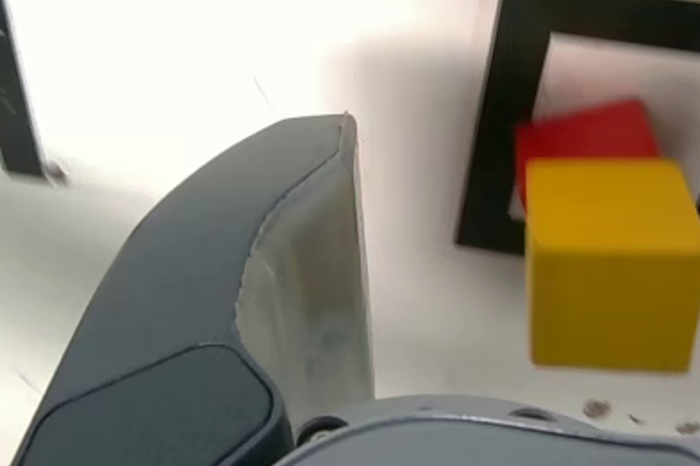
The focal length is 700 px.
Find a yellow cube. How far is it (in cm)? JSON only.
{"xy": [616, 247], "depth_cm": 16.3}
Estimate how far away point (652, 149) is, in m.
0.202
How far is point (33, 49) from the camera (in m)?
0.255
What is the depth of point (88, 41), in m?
0.249
